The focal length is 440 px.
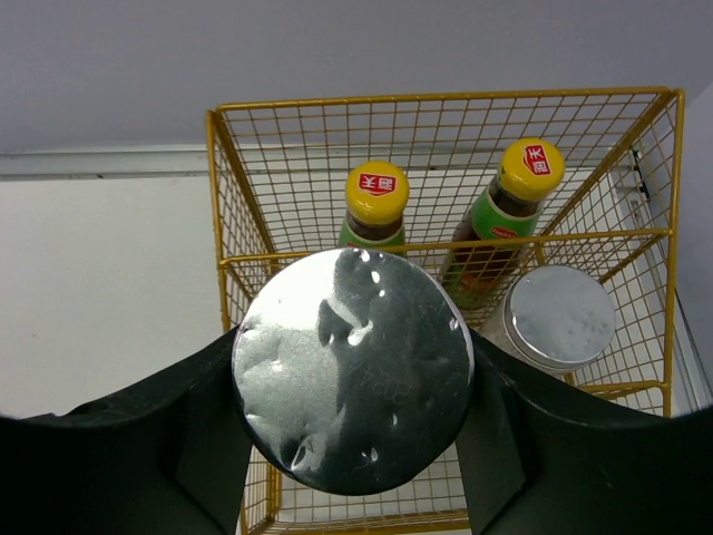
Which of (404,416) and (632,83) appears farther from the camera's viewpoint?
(632,83)

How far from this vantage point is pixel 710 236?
1.419ft

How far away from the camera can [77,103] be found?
447 mm

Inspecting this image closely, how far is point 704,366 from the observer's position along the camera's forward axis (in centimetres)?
43.4

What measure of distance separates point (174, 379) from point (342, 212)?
15.37 inches

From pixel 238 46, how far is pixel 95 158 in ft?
0.798

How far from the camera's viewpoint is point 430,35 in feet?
1.247

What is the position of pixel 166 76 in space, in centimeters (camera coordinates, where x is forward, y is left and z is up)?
(41.7, 17.9, 18.2)

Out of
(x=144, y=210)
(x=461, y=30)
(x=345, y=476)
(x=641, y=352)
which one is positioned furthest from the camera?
(x=144, y=210)

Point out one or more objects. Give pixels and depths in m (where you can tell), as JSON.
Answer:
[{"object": "stout silver-lidded bottle", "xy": [351, 385], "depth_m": 0.099}, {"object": "yellow wire basket", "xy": [446, 105]}]

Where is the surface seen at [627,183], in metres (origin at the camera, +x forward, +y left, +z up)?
(0.511, -0.324, 0.097)

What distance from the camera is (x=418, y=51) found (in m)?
0.396

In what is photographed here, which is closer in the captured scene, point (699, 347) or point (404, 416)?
point (404, 416)

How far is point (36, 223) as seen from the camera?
0.468 m

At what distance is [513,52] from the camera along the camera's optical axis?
15.74 inches

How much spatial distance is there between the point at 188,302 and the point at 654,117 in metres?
0.403

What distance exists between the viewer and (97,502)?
2.34 inches

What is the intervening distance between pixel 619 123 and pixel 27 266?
2.164 ft
